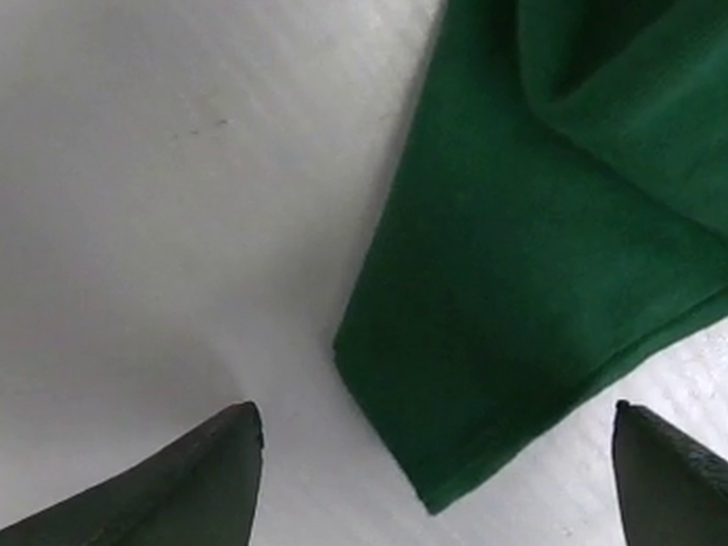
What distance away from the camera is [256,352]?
0.494 feet

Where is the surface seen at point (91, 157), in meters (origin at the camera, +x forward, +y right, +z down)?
(0.136, -0.043, -0.018)

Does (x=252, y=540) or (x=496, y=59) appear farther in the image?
(x=252, y=540)

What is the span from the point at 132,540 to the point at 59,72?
7.6 cm

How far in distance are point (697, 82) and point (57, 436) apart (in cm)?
12.5

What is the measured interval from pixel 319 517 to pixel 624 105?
0.097 metres

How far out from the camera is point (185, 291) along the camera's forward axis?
0.477 ft

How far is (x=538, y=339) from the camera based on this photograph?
0.502 ft

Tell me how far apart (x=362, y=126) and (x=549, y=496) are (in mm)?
86

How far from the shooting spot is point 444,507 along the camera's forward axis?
0.538ft

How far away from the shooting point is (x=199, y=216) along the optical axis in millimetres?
142

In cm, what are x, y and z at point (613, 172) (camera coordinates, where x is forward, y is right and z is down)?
(14.3, 4.4, -1.7)

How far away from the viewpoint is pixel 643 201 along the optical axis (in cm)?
14.6

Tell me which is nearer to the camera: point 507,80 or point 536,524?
point 507,80

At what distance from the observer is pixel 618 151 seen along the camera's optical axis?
0.446ft

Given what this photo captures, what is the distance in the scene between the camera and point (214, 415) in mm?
154

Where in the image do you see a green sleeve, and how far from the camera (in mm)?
[492, 369], 155 mm

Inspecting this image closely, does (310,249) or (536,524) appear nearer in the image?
(310,249)
